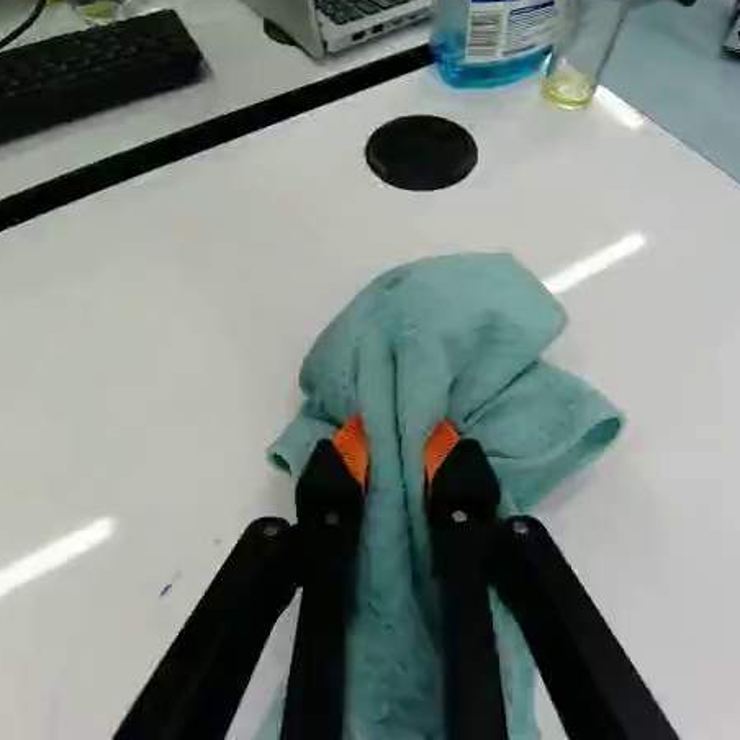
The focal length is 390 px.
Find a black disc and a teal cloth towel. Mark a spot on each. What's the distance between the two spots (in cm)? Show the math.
Black disc: pixel (419, 151), depth: about 31.5 cm
Teal cloth towel: pixel (441, 339), depth: about 15.8 cm
Gap across the image: about 16.1 cm
Depth gap = 31.5 - 15.8 = 15.7 cm
Total distance = sqrt(gap across the image^2 + depth gap^2) = sqrt(16.1^2 + 15.7^2) = 22.5 cm
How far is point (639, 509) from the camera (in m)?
0.20
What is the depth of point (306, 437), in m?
0.17
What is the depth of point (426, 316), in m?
0.16
